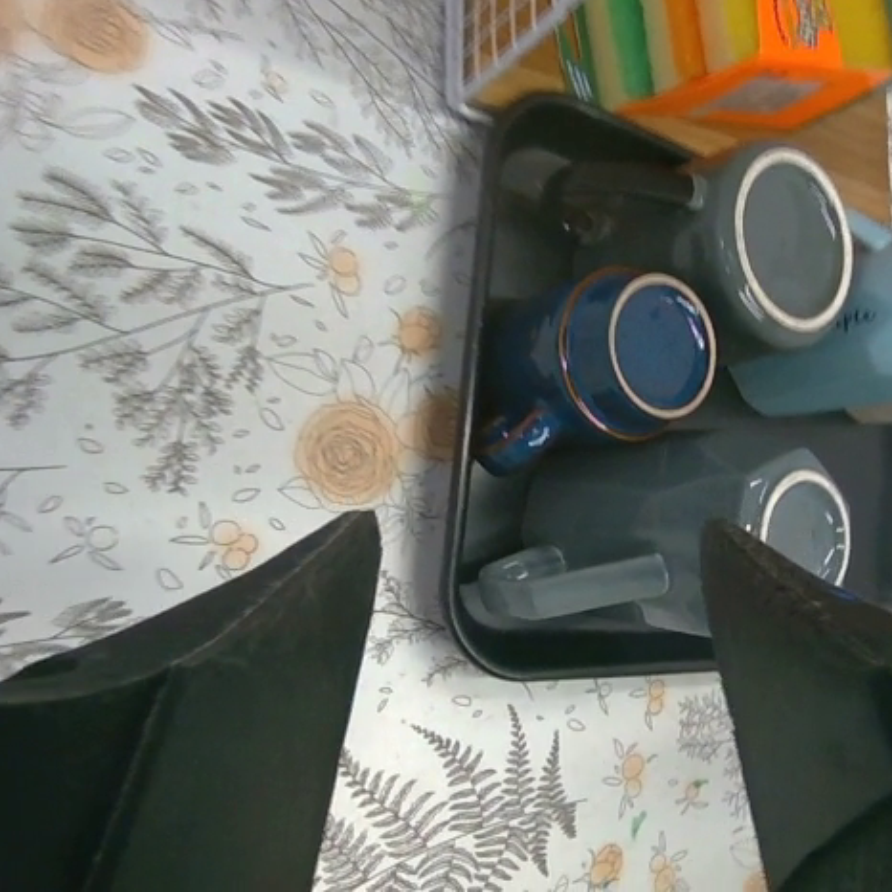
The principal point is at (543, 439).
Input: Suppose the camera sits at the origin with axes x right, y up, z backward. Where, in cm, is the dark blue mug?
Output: (2.1, 2.7, -24.8)
